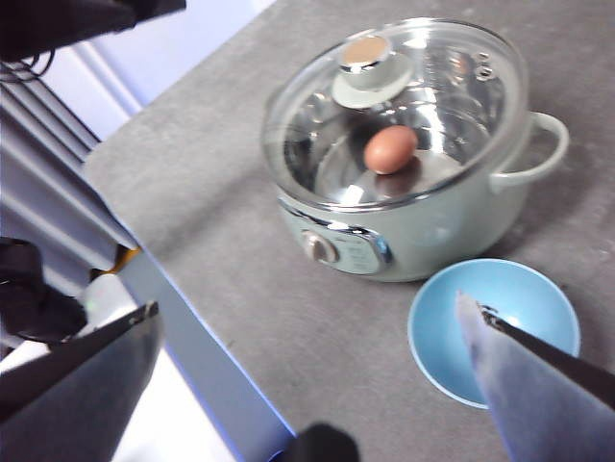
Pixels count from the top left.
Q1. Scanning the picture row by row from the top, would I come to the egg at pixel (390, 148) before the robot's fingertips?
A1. yes

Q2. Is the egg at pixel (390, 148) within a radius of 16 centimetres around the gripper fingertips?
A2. no

